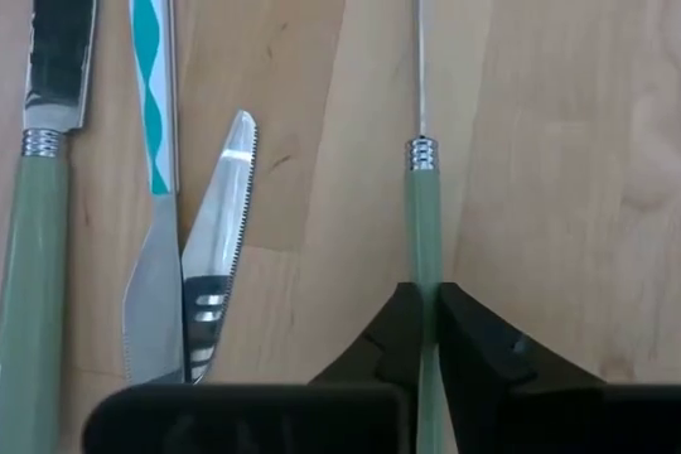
Tell me which way the serrated blade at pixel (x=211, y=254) should move sideways to be centred in the frame. Answer in JSON.
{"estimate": "right"}

Going by the image alone, is the serrated blade on the right or the left of the green handle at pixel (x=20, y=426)? Answer in JSON.
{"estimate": "right"}

